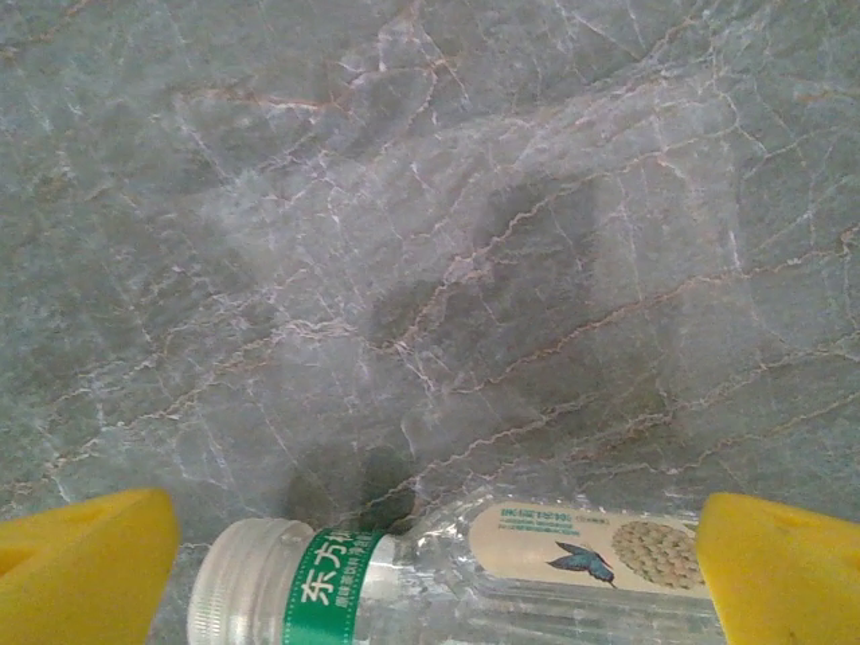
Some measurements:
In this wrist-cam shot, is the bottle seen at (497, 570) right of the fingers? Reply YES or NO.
YES.
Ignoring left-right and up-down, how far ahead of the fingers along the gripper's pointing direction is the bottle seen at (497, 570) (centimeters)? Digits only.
1.3
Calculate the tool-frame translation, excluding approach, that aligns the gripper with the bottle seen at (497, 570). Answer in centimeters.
right by 1.4 / down by 3.1
